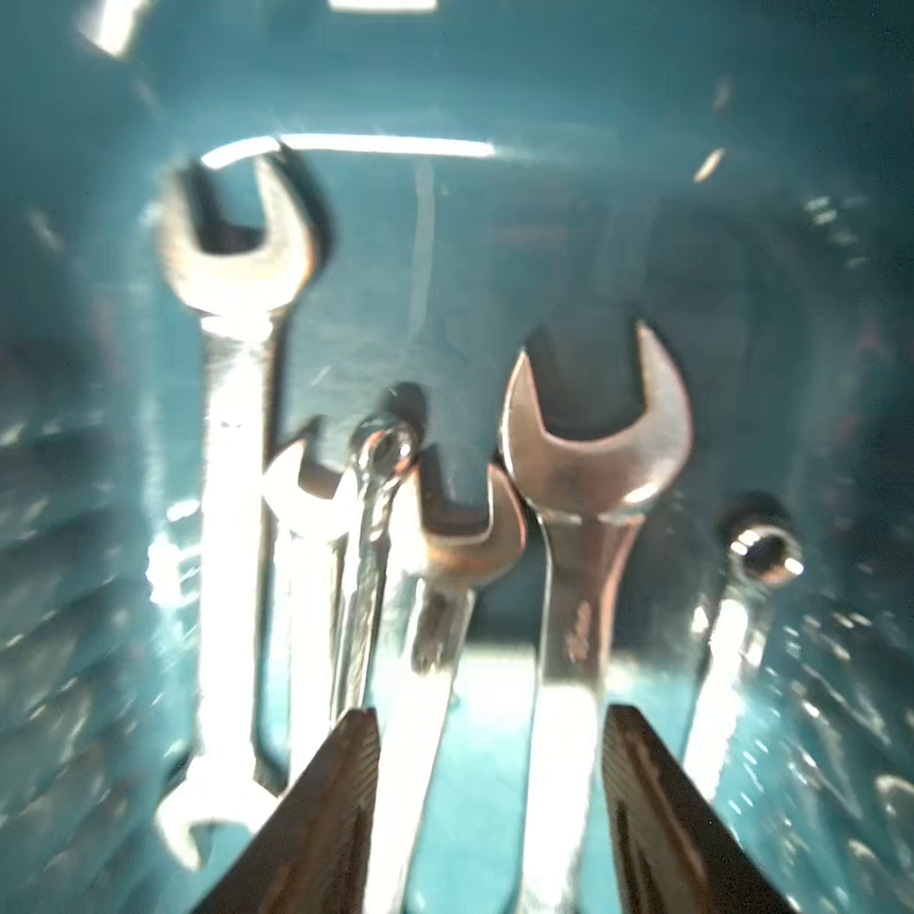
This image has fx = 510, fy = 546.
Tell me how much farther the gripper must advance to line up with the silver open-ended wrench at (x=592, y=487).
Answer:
That'd be 0.03 m.
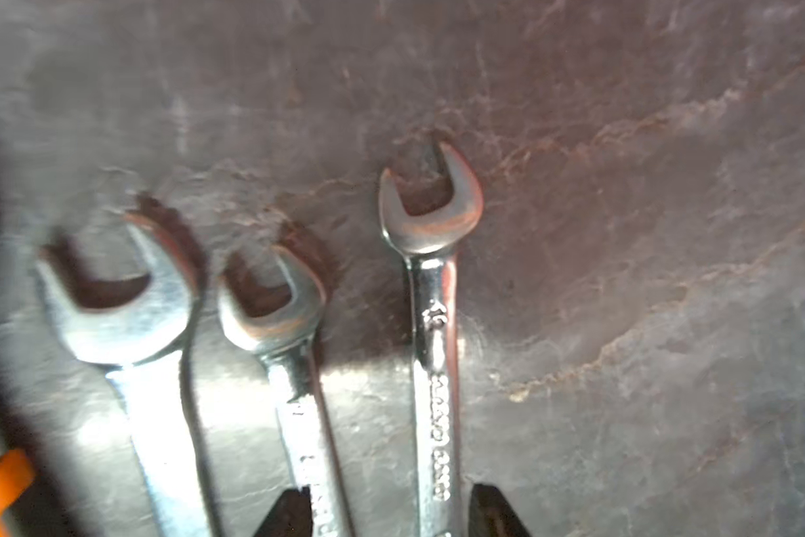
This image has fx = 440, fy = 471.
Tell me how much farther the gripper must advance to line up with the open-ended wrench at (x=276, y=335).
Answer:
That'd be 0.03 m.
